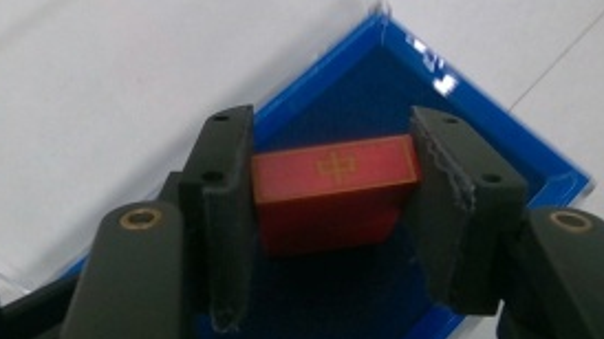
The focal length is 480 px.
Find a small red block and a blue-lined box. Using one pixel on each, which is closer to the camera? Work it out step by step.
Small red block: pixel (331, 192), depth: about 9.9 cm
Blue-lined box: pixel (492, 126), depth: about 14.2 cm
Depths: 9.9 < 14.2
Answer: small red block
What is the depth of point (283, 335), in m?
0.125
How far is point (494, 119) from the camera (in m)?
0.142
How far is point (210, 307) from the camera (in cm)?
8.7
